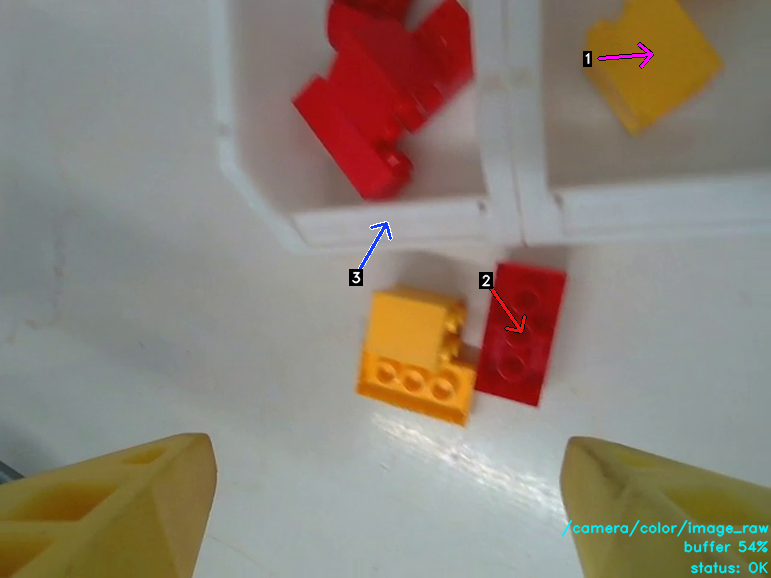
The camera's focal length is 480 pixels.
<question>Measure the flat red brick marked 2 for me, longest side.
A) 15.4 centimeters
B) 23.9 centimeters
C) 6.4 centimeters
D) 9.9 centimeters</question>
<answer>C</answer>
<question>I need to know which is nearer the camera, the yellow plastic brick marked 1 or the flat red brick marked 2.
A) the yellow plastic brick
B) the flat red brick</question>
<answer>A</answer>
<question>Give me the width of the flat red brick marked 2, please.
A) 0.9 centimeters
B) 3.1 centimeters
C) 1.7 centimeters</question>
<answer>B</answer>
